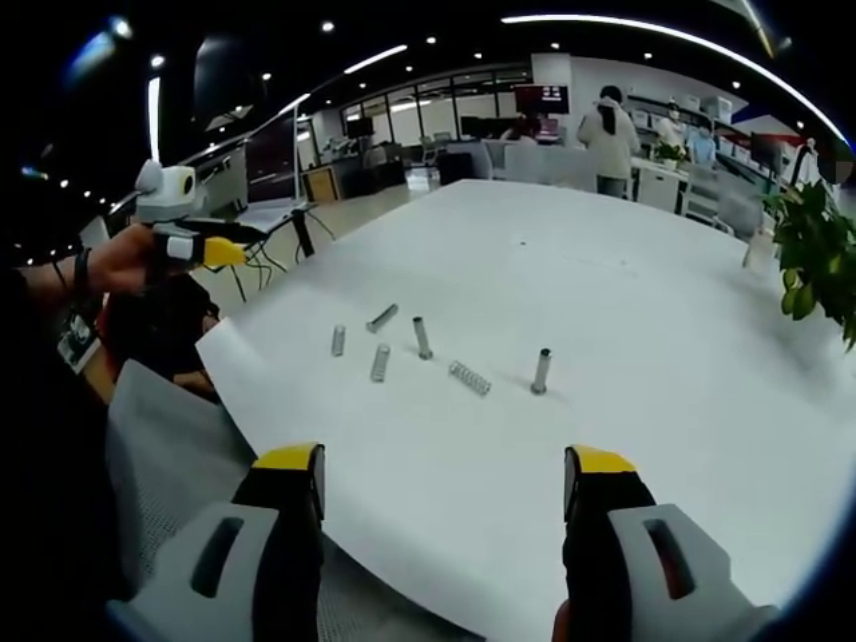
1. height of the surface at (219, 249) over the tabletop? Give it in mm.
It's 203 mm up.
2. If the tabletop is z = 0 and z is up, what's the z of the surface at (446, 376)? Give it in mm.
It's 0 mm up.
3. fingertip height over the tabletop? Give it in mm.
I'd estimate 122 mm.
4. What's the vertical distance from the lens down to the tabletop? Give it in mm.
The camera is at 250 mm.
